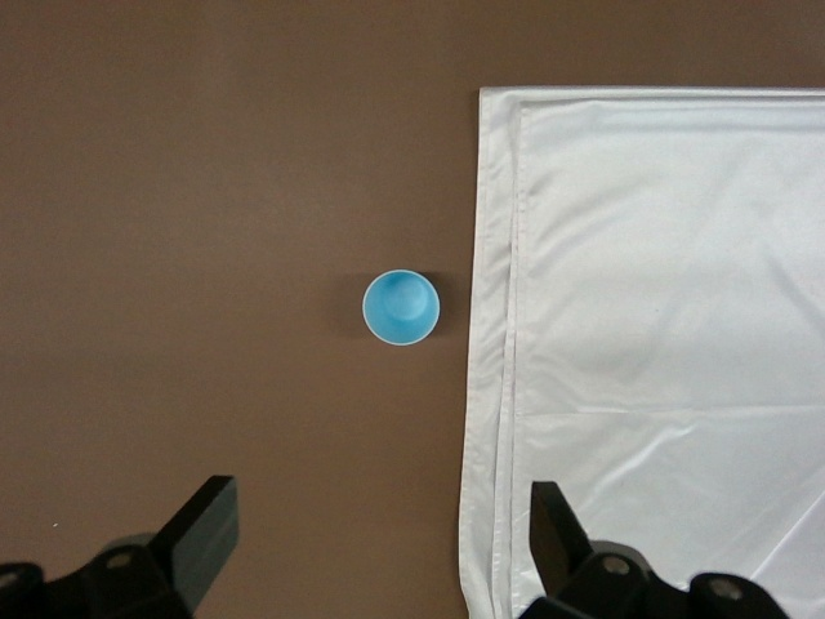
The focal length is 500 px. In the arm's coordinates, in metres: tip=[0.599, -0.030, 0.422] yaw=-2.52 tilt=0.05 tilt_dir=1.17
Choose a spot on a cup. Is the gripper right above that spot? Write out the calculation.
Cup: pixel (402, 307)
Where the gripper would land: (421, 333)
Offset right in the picture ≈ -0.022 m
Offset up in the picture ≈ 0.024 m
Picture right, in the arm's axes = (cos(yaw), sin(yaw)) = (cos(-2.52), sin(-2.52)) = (-0.813, -0.582)
Picture up, in the arm's axes = (-sin(yaw), cos(yaw)) = (0.582, -0.813)
Move = offset right × picture right + offset up × picture up = -0.022 × (-0.813, -0.582) + 0.024 × (0.582, -0.813) = (0.032, -0.007) m
Goal = tip + move = (0.599, -0.030) + (0.032, -0.007) = (0.631, -0.037) m
Length of the move = √(0.032² + (-0.007)²) = 0.033 m
Lined up (within 0.02 m)? 0.033 ≥ 0.02, so no
